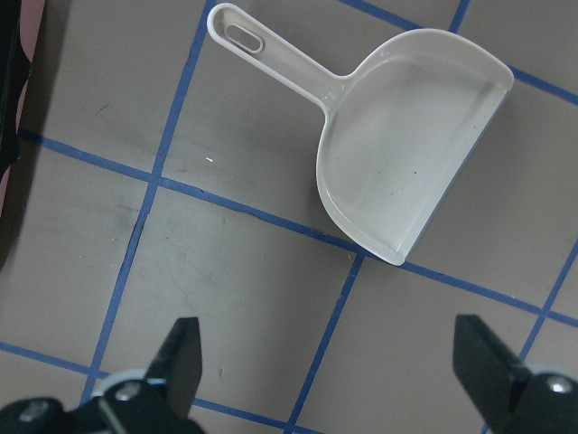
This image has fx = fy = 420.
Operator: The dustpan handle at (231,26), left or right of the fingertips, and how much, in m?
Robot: 0.073 m left, approximately.
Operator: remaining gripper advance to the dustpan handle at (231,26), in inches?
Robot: It's 9.5 in.
